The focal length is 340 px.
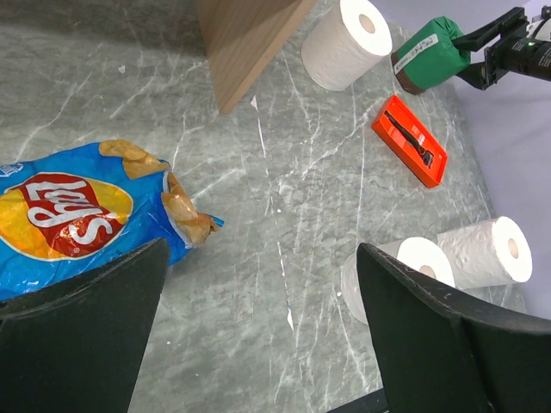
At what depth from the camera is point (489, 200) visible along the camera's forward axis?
0.767 metres

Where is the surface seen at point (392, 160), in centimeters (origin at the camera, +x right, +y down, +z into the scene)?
(21.6, -8.9, 61.8)

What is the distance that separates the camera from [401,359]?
0.096m

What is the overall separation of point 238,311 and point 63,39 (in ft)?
1.189

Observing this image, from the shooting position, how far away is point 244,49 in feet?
1.251

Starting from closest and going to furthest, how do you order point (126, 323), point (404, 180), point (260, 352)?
1. point (126, 323)
2. point (260, 352)
3. point (404, 180)

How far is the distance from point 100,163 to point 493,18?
92.9cm

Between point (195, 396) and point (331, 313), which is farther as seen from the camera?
point (331, 313)

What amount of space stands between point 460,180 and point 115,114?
0.678 meters

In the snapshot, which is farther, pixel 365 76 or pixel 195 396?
pixel 365 76

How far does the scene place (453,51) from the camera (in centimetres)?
63.2

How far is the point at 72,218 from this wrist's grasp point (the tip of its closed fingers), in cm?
17.8

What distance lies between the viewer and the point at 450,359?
0.225ft

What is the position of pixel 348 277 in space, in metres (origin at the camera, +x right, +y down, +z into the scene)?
(0.102, 0.095, 0.465)

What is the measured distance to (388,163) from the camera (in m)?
0.608

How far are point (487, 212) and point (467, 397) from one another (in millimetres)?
810

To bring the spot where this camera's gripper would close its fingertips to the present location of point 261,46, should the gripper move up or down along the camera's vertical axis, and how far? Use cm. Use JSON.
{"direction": "up", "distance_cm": 19.0}

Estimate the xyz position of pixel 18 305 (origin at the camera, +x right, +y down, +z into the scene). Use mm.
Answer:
(-59, 23, 77)

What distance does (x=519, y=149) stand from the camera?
768 millimetres

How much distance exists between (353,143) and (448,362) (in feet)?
1.752

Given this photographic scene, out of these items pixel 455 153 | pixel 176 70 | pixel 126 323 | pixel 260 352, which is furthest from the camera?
pixel 455 153

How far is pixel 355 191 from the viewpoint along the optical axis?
54.2 cm

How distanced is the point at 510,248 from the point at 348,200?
11.45 inches

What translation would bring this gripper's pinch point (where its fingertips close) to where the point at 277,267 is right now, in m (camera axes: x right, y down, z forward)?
(0.010, 0.057, 0.279)

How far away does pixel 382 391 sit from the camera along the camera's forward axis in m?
0.459

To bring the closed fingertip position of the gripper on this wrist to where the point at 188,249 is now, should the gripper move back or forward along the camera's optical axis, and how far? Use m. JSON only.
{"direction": "forward", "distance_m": 0.127}

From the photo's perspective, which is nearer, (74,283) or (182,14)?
(74,283)
